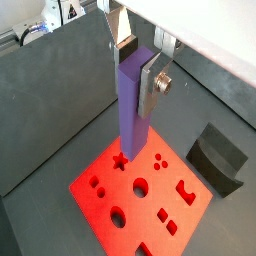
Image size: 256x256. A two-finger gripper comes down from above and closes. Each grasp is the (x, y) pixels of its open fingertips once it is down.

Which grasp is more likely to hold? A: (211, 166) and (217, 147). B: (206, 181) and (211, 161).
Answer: B

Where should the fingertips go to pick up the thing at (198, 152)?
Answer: [[222, 167], [236, 203]]

